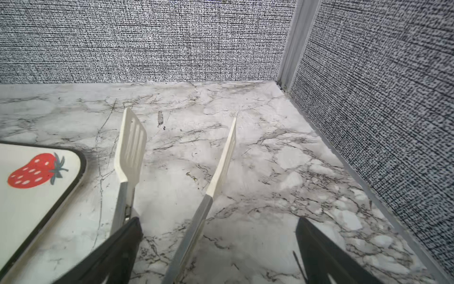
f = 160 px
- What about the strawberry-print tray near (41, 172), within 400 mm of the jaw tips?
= Yes.
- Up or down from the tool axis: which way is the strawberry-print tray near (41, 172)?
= Down.
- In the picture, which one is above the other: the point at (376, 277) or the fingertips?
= The fingertips.
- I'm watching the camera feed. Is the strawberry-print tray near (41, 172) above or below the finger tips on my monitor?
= Above.
